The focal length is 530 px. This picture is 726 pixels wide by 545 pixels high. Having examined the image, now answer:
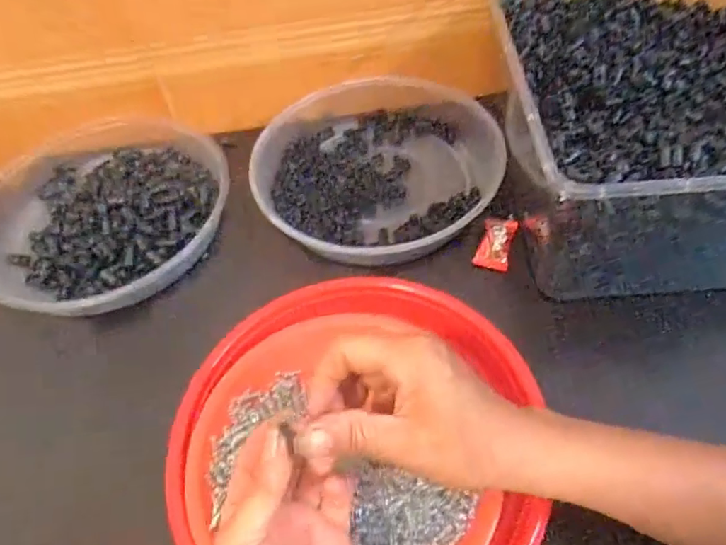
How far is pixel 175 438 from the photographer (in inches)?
13.95

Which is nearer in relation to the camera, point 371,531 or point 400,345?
point 400,345

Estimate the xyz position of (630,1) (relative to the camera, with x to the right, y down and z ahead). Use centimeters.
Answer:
(24.1, -24.4, 47.7)

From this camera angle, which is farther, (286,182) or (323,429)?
(286,182)

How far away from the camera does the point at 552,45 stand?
452 mm

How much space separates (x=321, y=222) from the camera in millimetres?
478

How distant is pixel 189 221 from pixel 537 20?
357mm

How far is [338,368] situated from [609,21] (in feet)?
1.314

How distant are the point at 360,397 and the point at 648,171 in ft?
0.812

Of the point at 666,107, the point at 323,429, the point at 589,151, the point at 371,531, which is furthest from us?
the point at 666,107

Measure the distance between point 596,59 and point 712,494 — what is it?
1.144 ft

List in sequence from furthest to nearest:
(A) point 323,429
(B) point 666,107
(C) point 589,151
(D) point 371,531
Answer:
1. (B) point 666,107
2. (C) point 589,151
3. (D) point 371,531
4. (A) point 323,429

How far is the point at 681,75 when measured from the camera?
47.0 cm

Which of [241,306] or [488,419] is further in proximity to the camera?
[241,306]

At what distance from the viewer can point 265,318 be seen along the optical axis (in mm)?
411

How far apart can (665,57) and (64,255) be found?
0.563 m

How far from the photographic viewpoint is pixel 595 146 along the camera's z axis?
396 millimetres

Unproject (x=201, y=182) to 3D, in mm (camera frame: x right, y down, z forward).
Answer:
(-159, -89, 522)

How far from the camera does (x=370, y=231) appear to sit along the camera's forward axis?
47.7cm

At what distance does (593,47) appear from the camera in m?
0.454

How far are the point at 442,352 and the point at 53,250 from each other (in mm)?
394

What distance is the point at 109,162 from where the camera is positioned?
1.843ft

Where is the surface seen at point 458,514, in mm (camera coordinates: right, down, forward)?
(56, 142, 311)
